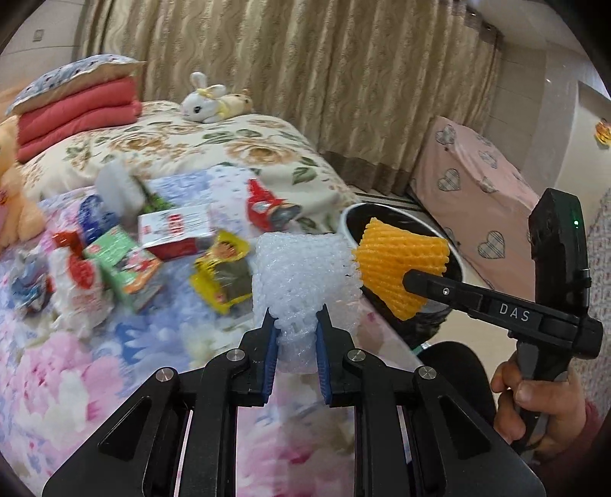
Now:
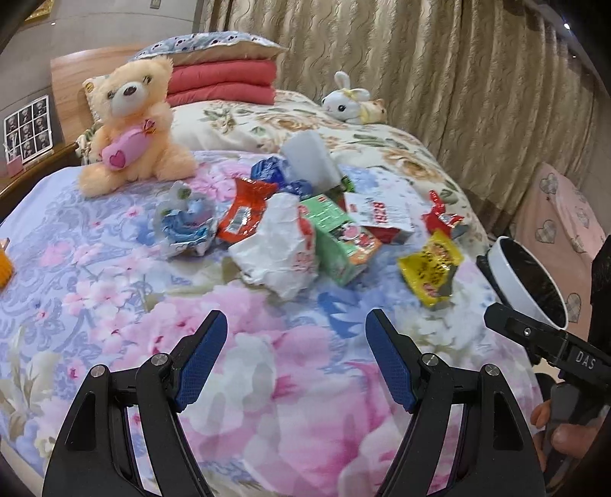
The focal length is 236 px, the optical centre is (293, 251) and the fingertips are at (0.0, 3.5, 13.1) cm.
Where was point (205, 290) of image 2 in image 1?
[44, 339]
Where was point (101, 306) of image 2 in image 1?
out of view
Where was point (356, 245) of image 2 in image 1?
[137, 271]
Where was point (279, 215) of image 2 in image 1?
[56, 269]
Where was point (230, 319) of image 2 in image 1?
[58, 360]
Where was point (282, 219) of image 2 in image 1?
[57, 273]
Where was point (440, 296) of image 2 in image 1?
[229, 301]
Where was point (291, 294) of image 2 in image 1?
[85, 332]
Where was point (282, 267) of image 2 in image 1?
[69, 312]
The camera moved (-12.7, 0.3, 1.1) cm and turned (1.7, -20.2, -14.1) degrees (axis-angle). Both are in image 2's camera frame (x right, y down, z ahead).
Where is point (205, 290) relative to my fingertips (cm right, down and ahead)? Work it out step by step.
Same point in image 1: (44, 339)
Lens distortion: too large to triangulate
Estimated depth ≈ 17.7 cm
Right of the camera ≈ -7.1 cm
Down from the camera ≈ 3.1 cm
Offset = (right, down, depth) - fingertips = (-7.1, 3.1, 17.7) - (0.0, 3.5, 13.1) = (-7.1, -0.4, 4.6) cm
If I closed now, would that point be between the fingertips? no
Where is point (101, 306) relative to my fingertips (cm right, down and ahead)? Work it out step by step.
Same point in image 1: out of view, so can't triangulate
Estimated depth ≈ 14.3 cm
Right of the camera ≈ -15.9 cm
Down from the camera ≈ 4.5 cm
Offset = (right, down, depth) - fingertips = (-15.9, 4.5, 14.3) - (0.0, 3.5, 13.1) = (-15.9, 1.0, 1.2) cm
If I closed now, would that point be between the fingertips? no
